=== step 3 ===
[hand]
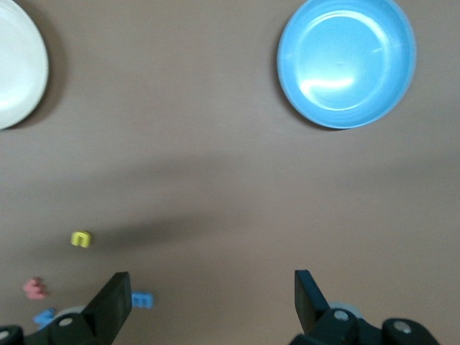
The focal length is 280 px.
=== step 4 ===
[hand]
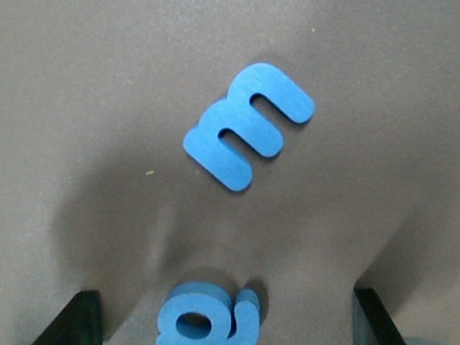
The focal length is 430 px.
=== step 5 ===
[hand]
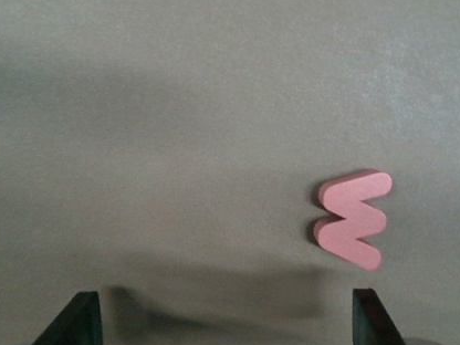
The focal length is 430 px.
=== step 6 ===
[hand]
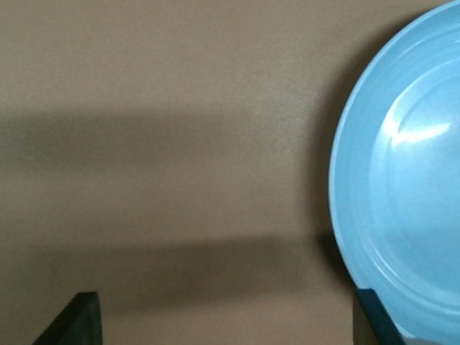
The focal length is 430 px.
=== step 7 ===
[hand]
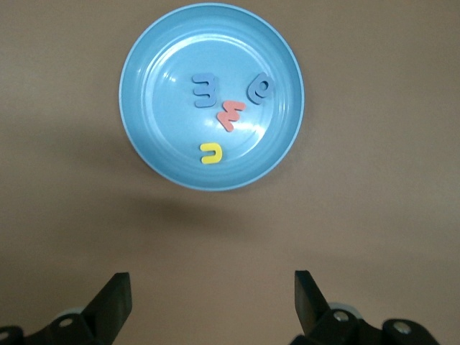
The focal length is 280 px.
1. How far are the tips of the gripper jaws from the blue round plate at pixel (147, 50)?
24.3 centimetres.
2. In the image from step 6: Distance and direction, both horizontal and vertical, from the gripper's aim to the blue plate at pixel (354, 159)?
6.3 centimetres right, then 4.2 centimetres up.
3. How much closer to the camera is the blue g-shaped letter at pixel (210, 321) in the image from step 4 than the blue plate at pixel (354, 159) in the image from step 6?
7.8 centimetres.
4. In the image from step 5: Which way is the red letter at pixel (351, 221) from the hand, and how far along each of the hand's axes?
4.6 centimetres right, then 3.1 centimetres up, then 0.5 centimetres back.
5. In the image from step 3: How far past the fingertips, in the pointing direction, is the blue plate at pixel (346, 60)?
27.9 centimetres.
